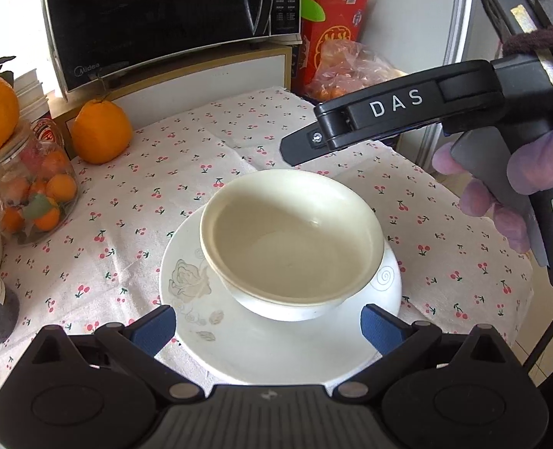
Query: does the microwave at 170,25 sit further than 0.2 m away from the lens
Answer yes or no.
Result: Yes.
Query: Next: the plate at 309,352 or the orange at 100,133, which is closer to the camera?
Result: The plate.
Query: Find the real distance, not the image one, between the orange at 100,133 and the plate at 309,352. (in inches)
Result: 14.8 in.
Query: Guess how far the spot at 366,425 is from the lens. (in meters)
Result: 0.045 m.
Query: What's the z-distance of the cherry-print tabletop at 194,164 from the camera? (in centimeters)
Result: 36.1 cm.
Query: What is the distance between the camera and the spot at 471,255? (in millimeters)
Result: 263 mm.
